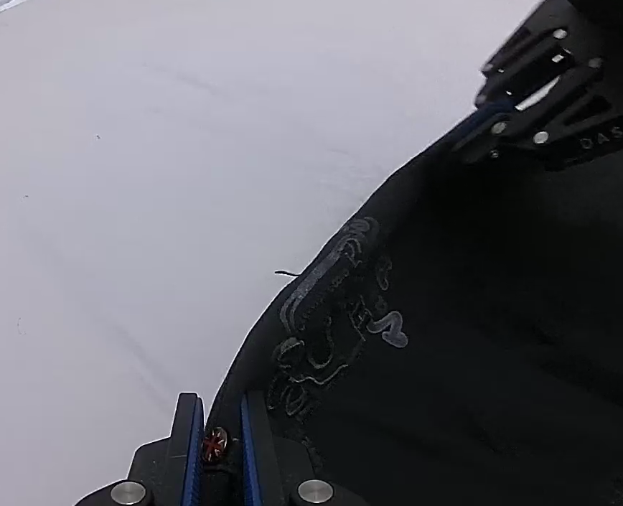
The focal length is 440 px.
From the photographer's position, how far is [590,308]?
0.256 metres

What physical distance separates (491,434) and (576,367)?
80 millimetres

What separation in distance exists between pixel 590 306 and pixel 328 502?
0.262m

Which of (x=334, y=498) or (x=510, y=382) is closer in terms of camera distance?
(x=334, y=498)

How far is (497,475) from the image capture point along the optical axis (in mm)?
202

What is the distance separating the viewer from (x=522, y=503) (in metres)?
0.194

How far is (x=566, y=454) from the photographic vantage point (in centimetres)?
21.0

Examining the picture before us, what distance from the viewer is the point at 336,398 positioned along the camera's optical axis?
203mm

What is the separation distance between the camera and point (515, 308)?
0.823ft

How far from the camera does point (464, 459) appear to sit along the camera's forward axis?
0.204 meters

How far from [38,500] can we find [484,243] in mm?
288

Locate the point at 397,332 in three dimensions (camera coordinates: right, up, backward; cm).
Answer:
(4.5, -3.9, -22.2)

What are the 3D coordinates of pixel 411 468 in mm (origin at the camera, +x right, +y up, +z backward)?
(54, -103, -198)

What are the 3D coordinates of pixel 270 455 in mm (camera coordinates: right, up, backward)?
(-8, -45, -91)

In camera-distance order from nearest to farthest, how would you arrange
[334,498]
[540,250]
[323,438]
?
[334,498] < [323,438] < [540,250]

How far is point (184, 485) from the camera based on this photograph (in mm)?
78

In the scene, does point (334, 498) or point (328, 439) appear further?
point (328, 439)

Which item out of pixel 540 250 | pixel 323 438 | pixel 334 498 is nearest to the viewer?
pixel 334 498

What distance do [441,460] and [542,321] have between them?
0.364ft

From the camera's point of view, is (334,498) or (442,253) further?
(442,253)

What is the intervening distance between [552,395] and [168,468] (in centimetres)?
23.2

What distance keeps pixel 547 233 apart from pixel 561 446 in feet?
0.448

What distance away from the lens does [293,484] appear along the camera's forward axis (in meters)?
0.082
